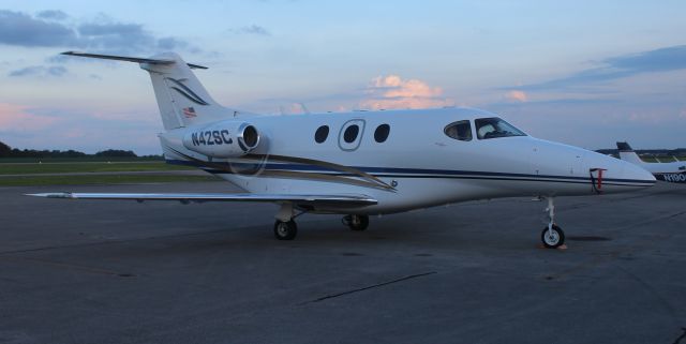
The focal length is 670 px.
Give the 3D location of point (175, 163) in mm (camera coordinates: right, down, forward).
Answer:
(-4393, -225, 17500)

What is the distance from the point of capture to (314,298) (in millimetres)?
8211

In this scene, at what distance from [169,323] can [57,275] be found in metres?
3.81

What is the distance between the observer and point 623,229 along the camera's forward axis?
15.7 m

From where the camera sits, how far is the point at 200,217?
20094 millimetres

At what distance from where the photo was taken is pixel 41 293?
8633 mm

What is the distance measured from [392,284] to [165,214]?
43.6 feet

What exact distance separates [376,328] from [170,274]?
14.5 feet

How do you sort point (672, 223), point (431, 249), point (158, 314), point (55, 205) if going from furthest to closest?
point (55, 205)
point (672, 223)
point (431, 249)
point (158, 314)

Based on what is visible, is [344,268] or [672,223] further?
[672,223]

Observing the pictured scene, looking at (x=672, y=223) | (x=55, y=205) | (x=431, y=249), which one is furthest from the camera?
(x=55, y=205)

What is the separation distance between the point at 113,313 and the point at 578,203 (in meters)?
19.9

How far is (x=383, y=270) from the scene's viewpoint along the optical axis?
401 inches

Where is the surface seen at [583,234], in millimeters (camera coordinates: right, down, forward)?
(5354, 1383, 14867)

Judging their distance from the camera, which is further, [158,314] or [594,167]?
[594,167]

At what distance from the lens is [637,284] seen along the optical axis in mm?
8914

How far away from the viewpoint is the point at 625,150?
36219 millimetres

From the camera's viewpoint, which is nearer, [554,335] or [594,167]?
[554,335]

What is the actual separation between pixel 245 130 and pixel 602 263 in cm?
837

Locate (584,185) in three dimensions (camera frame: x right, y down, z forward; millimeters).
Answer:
(4259, 246, 11773)

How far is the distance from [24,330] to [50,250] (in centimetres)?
645

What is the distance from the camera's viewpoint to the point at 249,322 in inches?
276

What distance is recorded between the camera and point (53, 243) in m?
13.7
